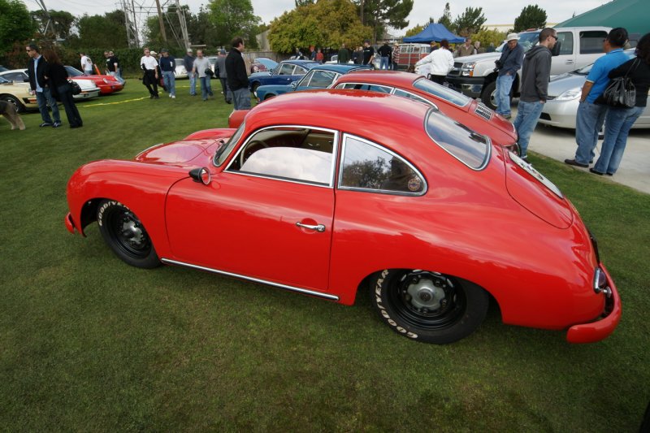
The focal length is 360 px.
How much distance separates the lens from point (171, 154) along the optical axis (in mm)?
3463

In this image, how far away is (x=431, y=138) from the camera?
2381 mm

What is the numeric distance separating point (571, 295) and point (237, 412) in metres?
1.97

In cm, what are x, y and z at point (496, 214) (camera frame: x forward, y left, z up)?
(216, -102, 1)

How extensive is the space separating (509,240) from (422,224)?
1.60ft

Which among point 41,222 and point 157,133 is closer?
point 41,222

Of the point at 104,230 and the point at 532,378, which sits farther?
the point at 104,230

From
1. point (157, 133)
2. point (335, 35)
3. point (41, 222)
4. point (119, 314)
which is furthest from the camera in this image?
point (335, 35)

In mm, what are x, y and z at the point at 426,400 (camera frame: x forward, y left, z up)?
(2137, -596, -1086)

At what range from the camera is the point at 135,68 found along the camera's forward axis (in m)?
31.3

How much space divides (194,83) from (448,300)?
14.5 meters

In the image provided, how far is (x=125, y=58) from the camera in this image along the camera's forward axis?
30547 mm

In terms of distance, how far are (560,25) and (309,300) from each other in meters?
18.7

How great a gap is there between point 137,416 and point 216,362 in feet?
1.68

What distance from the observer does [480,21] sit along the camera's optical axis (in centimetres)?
7750

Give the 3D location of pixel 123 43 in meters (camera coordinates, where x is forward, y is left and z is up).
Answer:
(42.47, 23.53, 20.25)

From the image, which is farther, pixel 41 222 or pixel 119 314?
pixel 41 222

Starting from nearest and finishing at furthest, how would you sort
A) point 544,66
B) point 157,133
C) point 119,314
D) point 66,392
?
1. point 66,392
2. point 119,314
3. point 544,66
4. point 157,133

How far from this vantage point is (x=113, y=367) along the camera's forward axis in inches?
92.4

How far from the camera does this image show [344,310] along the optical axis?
2.85 meters

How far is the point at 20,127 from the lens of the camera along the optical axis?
9070mm

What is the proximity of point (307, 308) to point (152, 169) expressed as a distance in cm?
168

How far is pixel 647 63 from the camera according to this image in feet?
15.3
